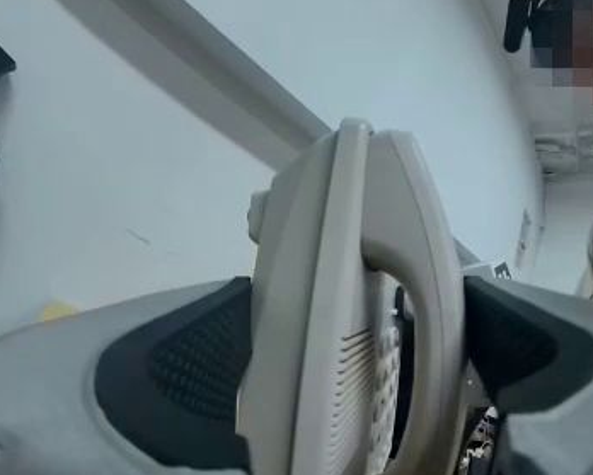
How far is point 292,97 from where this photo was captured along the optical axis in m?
0.616

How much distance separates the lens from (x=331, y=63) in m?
0.623

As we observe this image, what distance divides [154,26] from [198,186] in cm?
46.4

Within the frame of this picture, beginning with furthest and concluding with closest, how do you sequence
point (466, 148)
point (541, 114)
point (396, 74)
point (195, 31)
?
point (541, 114)
point (466, 148)
point (396, 74)
point (195, 31)

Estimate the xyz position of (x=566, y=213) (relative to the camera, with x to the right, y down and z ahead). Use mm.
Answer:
(2991, -29, 1952)

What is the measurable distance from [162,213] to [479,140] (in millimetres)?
1498

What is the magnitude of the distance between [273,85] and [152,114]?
0.332m

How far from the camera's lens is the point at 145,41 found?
21.66 inches

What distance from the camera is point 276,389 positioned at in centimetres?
10.7

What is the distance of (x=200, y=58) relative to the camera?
24.47 inches

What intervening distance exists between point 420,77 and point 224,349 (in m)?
1.093

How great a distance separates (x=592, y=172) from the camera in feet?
5.504

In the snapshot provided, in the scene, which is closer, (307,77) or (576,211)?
(307,77)

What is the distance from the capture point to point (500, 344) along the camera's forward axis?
0.246 ft

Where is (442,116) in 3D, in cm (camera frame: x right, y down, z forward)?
(62.7, -50.9, 91.1)

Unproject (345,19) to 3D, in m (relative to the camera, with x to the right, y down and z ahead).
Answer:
(0.116, -0.669, 0.603)

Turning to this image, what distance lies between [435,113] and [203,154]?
2.970 ft

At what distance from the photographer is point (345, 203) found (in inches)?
3.85

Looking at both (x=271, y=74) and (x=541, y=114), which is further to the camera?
(x=541, y=114)

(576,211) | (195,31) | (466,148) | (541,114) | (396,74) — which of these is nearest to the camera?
(195,31)

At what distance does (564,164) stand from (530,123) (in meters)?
0.835

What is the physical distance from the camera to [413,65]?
77.2cm

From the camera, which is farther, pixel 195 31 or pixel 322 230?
pixel 195 31
